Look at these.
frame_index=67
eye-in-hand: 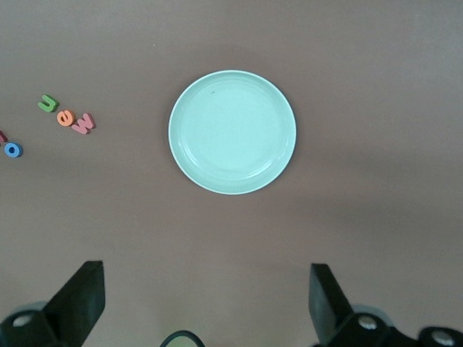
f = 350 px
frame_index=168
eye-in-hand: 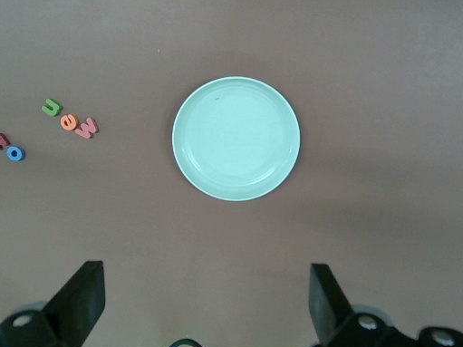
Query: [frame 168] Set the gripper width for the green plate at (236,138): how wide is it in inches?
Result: 7.8 in.
